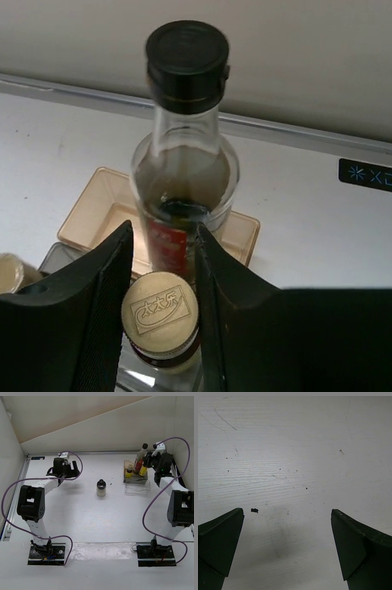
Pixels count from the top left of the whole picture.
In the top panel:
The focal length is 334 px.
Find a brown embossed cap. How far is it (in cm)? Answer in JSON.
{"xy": [159, 309], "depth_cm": 11.2}
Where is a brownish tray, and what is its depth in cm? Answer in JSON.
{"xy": [97, 209], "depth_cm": 34.0}
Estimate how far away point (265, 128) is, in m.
0.441
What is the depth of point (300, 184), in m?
0.380
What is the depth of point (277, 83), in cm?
40.3
